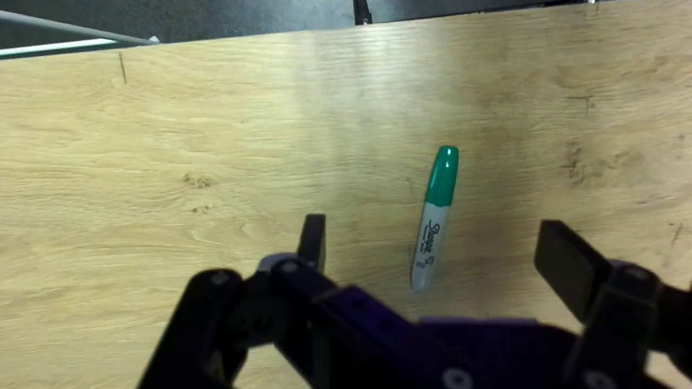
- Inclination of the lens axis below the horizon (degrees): 75
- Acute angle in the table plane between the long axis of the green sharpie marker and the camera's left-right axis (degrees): 82
